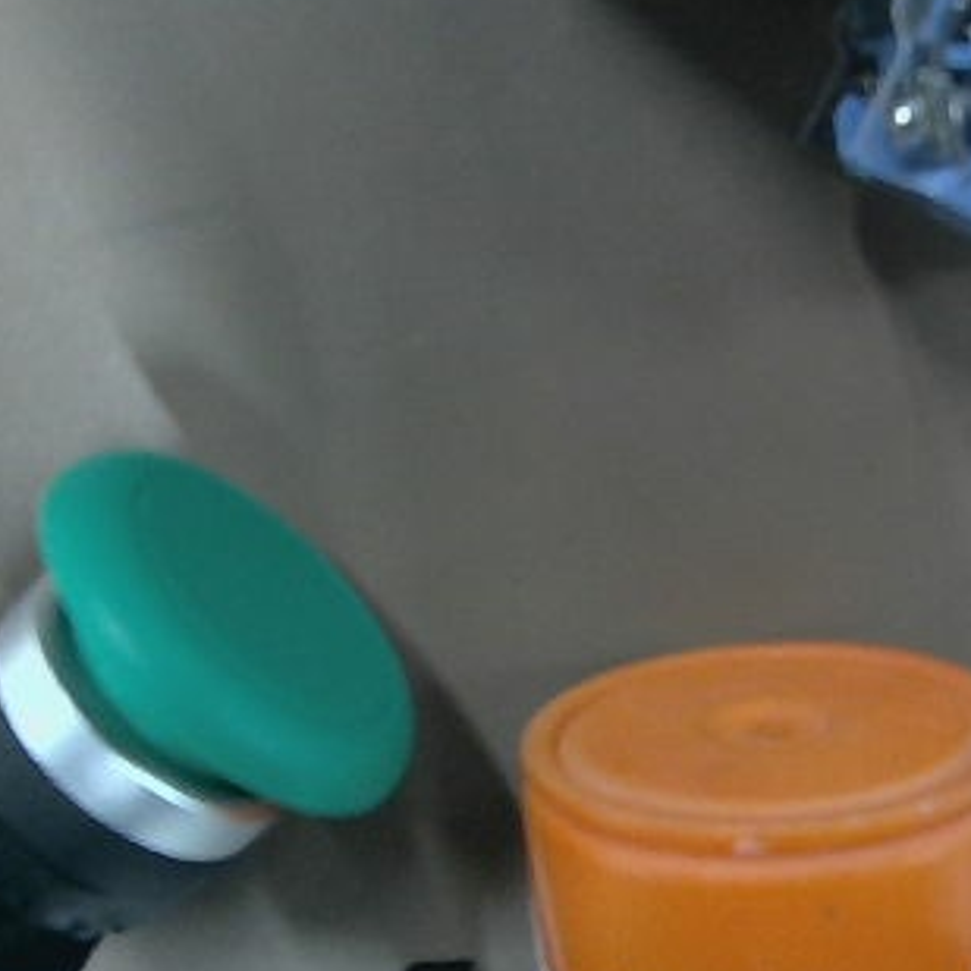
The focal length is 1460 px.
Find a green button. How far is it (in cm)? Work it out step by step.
Pixel: (224, 636)
Edges: (61, 476), (381, 796)
Apparent size = √((381 - 61)² + (796 - 476)²) = 453 px
Real size ≈ 3.8 cm
Distance from the camera = focal length × real size / apparent size = 1460 × 3.8 / 453 = 12.2 cm
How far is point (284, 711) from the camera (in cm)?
11.9
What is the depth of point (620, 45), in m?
0.146
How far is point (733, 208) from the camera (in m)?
0.150
